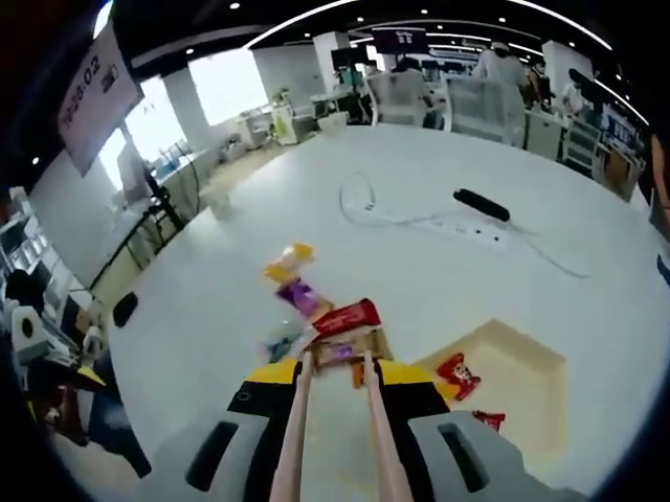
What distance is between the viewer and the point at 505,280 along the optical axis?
242 mm

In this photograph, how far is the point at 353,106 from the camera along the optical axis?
10.776 ft

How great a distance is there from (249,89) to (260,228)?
518.3 centimetres

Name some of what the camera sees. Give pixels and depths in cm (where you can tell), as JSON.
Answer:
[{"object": "red packet", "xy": [458, 377], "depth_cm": 16.8}, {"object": "white table", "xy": [209, 314], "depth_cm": 30.3}, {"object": "beige container", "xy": [523, 361]}, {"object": "black power strip", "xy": [482, 205], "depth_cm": 33.4}, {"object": "white cable", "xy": [366, 199]}, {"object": "yellow packet", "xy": [288, 261], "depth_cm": 31.7}]

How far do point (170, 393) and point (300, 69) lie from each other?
6.500 m

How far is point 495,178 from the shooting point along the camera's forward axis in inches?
16.32

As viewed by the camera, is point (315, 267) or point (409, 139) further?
point (409, 139)

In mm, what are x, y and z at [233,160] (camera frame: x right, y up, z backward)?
(-2063, 1943, -3722)

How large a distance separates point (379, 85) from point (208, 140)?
3688 mm

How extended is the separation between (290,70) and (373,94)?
433.1 cm

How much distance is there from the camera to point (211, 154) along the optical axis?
3.614 metres

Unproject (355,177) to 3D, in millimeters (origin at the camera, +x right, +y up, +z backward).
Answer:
(39, 194, -502)

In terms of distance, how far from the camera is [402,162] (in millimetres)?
522

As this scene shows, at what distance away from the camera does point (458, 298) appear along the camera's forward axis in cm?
24.5

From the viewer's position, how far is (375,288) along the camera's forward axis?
282mm

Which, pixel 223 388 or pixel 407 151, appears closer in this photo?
pixel 223 388

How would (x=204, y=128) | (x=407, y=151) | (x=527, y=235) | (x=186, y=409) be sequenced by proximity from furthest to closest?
1. (x=204, y=128)
2. (x=407, y=151)
3. (x=527, y=235)
4. (x=186, y=409)

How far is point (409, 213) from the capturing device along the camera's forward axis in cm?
37.3
